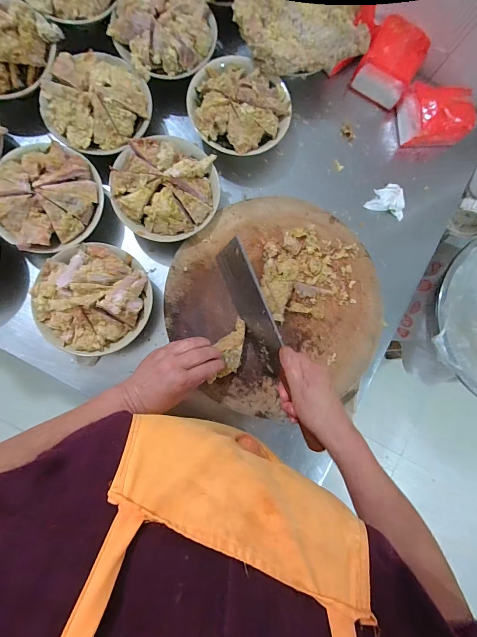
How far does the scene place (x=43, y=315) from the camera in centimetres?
43.8

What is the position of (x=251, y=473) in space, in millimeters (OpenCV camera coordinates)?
(10, 119, 246)

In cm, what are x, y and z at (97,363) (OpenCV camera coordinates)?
(-22.1, 7.0, 50.2)

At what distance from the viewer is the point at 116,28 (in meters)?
0.494

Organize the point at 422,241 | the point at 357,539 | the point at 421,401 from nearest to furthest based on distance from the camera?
the point at 357,539, the point at 422,241, the point at 421,401

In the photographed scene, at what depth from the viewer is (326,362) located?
50.1cm

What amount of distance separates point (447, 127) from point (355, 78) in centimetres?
18.1

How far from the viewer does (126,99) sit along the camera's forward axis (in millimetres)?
473

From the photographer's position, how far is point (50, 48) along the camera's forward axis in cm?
48.6

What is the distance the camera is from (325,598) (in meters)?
0.192

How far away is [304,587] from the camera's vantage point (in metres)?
0.192

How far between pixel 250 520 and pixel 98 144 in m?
0.527

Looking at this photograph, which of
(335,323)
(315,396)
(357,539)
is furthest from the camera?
(335,323)

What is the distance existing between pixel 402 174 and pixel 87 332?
603 mm

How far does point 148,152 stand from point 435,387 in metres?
1.511

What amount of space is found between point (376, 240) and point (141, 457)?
0.527 metres

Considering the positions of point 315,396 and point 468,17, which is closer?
point 315,396

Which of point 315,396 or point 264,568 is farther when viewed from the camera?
point 315,396

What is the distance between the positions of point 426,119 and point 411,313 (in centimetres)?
45.1

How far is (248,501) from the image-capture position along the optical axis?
0.224 meters

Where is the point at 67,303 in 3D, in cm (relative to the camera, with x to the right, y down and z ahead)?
(-22.7, -1.9, 42.5)

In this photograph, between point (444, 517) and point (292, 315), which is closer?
point (292, 315)

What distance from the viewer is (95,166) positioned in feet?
1.584
